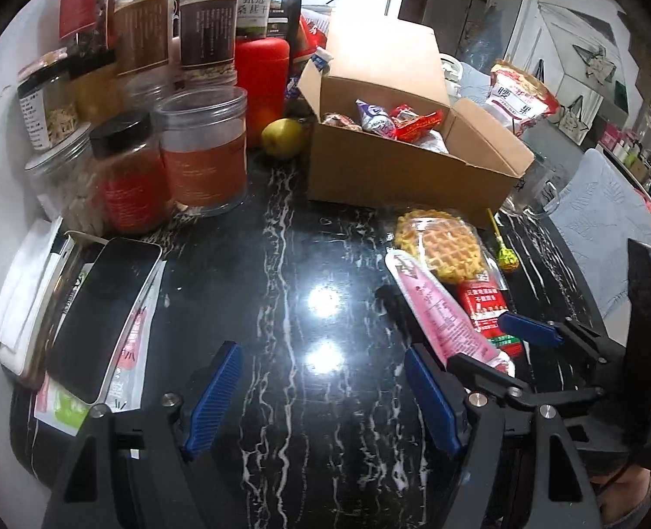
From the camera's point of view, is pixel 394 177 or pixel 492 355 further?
pixel 394 177

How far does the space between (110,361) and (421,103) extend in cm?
53.4

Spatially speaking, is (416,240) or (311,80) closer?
(416,240)

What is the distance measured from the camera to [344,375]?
6.68 inches

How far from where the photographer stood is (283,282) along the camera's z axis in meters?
0.209

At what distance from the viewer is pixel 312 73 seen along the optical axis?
280mm

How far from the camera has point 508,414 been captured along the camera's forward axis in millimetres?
64

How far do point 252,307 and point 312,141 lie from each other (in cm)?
15.3

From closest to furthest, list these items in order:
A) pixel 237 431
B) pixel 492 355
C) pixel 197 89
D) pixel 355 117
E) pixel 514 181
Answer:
pixel 237 431 → pixel 492 355 → pixel 197 89 → pixel 514 181 → pixel 355 117

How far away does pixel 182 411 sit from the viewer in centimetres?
6.4

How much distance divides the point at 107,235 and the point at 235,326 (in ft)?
0.562

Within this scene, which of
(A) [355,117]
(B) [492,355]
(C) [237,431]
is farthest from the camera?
(A) [355,117]

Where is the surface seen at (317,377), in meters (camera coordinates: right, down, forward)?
(-0.005, 0.075, 0.166)

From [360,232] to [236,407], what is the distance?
0.622 feet

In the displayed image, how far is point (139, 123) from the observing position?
0.152m

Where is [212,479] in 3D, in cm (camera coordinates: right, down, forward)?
(-6.8, 12.9, 11.0)

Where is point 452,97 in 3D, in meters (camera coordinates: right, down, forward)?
(0.353, -0.466, 0.571)

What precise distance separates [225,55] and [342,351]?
0.950 ft

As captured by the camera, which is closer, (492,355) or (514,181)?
(492,355)

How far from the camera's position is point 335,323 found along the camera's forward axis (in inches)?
7.63

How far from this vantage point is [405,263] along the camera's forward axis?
0.664ft

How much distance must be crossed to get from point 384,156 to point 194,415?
0.780ft

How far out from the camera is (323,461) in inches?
5.16
